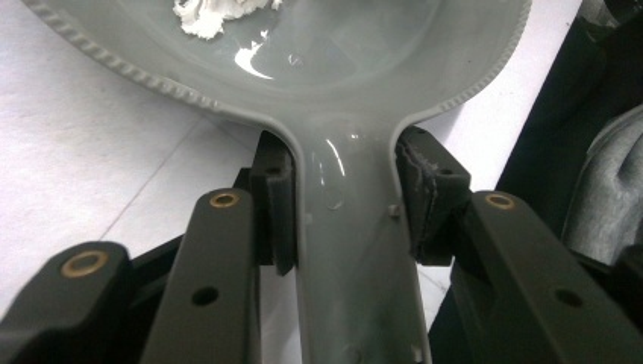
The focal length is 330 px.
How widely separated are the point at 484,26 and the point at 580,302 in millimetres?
102

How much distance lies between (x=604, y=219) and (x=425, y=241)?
18.4 centimetres

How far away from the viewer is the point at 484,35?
0.371 ft

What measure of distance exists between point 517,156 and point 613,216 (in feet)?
0.20

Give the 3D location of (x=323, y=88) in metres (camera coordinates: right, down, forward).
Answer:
(0.001, -0.030, 0.107)

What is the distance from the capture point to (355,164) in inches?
3.56

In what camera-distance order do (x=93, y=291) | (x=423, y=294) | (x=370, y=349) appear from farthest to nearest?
(x=423, y=294)
(x=370, y=349)
(x=93, y=291)

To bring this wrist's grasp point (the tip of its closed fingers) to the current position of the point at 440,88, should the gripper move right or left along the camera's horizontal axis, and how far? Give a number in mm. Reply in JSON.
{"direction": "right", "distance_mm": 34}

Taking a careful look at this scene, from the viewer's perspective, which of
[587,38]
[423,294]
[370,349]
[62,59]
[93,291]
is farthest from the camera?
[587,38]

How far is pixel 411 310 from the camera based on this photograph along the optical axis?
77 millimetres

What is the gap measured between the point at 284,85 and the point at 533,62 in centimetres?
12.3

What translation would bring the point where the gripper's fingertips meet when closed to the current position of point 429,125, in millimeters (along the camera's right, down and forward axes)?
(38, -18, 22)

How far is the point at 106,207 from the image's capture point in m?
0.09

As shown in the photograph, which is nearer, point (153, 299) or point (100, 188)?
point (153, 299)

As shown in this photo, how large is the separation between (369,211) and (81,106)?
0.286ft

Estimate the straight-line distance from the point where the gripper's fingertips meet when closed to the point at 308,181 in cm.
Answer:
2.2

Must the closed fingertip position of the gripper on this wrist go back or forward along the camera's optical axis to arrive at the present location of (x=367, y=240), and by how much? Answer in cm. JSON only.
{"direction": "back", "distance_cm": 2.4}

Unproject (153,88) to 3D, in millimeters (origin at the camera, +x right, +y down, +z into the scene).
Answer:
(-38, -21, 74)

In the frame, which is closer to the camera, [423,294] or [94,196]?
[94,196]

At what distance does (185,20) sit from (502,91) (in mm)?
130

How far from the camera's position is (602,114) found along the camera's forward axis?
246 millimetres

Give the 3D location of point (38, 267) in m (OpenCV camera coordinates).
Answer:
(-0.075, 0.023, 0.086)

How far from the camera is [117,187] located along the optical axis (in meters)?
0.09

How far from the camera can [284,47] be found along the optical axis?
10.5 cm

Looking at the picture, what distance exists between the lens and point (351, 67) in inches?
4.35

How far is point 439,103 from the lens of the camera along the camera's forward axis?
0.331 ft

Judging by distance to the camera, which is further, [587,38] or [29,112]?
[587,38]
